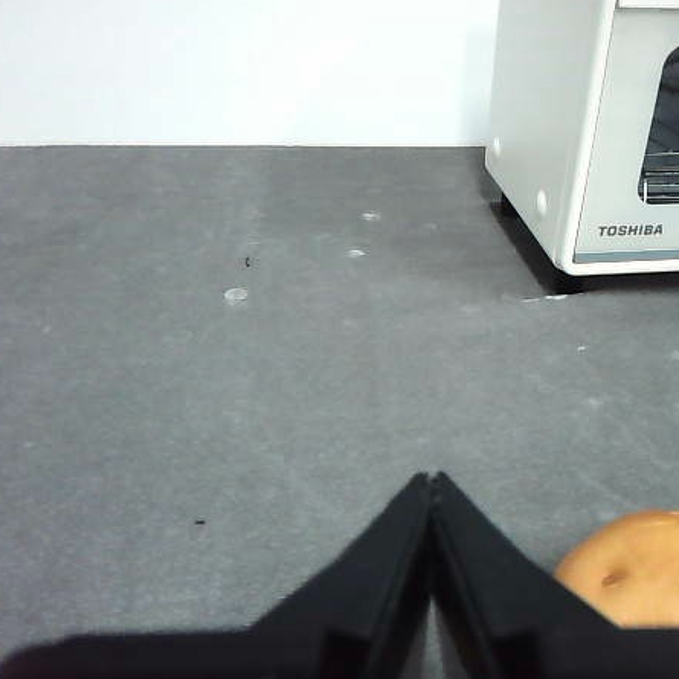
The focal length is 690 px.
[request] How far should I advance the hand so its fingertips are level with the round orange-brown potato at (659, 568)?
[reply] Something like 57 mm.
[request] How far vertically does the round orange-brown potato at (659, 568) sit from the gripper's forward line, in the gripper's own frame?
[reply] It's 53 mm down.
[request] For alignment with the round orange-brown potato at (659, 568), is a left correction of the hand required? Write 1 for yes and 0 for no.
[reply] 0
